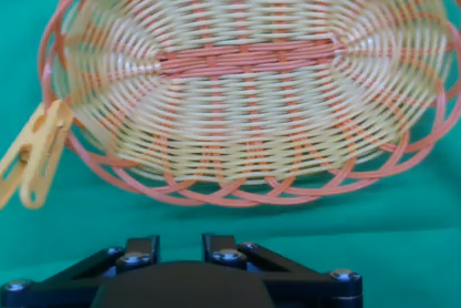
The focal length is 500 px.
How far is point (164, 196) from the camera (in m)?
0.27
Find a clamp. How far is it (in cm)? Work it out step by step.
Position in the image: (28, 165)
Edge pixels: (10, 146), (54, 174)
Apparent size = √((54 − 10)² + (174 − 146)²) = 52 px
True size ≈ 2.4 cm
Distance = focal length × true size ÷ apparent size = 500 × 2.4 ÷ 52 = 23.1 cm
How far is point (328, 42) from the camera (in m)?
0.28
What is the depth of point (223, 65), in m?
0.28
